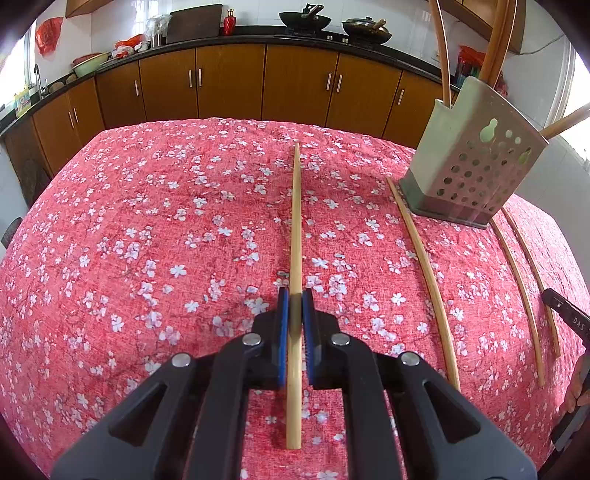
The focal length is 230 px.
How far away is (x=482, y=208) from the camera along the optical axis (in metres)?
0.18

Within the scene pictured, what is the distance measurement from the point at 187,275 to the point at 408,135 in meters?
1.55

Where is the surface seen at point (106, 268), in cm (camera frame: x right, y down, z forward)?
(-13.5, 2.0, 12.1)

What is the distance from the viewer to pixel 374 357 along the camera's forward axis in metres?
0.07

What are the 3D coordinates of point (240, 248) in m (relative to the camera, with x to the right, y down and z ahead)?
(-0.036, 0.005, 0.149)

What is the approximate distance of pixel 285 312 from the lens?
99 mm

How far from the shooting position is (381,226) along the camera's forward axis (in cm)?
18.0

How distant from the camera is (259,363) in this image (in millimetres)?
69

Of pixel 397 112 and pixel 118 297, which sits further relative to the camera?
pixel 397 112

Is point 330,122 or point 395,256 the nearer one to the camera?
point 395,256

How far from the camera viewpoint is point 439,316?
12.8 cm

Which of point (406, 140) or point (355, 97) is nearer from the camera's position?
point (355, 97)

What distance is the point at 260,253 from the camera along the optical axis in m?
0.15

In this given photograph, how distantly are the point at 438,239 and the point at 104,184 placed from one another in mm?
345

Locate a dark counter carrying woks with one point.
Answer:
(246, 38)

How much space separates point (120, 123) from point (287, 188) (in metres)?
1.61

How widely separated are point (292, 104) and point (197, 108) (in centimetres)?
55.4

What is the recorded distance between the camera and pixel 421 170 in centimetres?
18.6
